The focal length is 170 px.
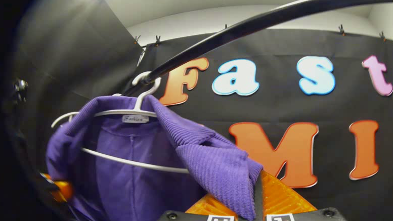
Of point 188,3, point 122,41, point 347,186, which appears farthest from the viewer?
point 188,3

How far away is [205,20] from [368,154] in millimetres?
2278

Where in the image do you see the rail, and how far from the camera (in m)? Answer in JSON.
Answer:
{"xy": [277, 18], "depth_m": 0.113}

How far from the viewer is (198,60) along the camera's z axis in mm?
987

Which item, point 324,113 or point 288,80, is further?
point 288,80

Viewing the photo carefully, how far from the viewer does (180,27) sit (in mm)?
1974

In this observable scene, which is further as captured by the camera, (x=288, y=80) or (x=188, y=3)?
(x=188, y=3)

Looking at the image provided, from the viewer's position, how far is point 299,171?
50.0 cm

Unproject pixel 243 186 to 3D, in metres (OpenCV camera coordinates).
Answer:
(0.028, 0.061, 0.098)

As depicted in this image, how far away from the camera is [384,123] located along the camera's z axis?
1.143 ft

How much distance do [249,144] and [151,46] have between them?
125.6 cm

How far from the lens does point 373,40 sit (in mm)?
480

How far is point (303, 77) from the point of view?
0.642 m

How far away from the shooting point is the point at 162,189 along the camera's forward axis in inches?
9.34

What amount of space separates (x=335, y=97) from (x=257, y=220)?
0.762 meters

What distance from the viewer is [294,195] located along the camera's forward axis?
0.082 meters

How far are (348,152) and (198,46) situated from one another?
0.708 meters

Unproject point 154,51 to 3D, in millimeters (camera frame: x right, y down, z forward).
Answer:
(-388, -545, 1269)
